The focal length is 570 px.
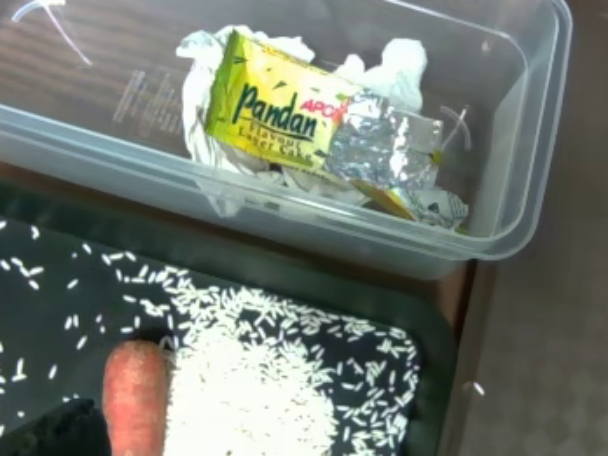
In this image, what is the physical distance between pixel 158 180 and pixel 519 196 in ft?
0.498

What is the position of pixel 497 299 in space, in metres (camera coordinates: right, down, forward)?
(0.104, 0.039, 0.295)

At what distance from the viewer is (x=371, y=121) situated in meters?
0.293

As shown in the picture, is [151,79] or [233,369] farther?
[151,79]

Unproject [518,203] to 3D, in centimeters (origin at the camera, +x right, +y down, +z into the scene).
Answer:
(8.5, -1.0, 21.7)

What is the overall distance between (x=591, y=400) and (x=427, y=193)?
0.142 metres

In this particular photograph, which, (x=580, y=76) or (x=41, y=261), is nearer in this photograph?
(x=41, y=261)

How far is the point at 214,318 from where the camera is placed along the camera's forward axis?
0.970ft

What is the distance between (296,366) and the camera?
287mm

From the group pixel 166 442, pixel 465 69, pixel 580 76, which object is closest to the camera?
pixel 166 442

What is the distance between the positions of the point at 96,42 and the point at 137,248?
0.435 ft

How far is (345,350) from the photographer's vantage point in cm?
28.9

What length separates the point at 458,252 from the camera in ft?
0.691

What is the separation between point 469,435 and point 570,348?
72mm

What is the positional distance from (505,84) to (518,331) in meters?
0.130

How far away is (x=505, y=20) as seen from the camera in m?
0.260

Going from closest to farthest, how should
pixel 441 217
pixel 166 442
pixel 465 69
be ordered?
pixel 441 217, pixel 166 442, pixel 465 69

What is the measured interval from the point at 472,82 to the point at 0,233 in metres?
0.263

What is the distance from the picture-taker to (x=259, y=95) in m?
0.280

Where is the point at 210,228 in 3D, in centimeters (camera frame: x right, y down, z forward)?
(-4.8, 0.0, 31.0)

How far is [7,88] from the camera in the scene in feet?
1.128

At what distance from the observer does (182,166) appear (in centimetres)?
22.7

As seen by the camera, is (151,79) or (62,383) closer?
(62,383)
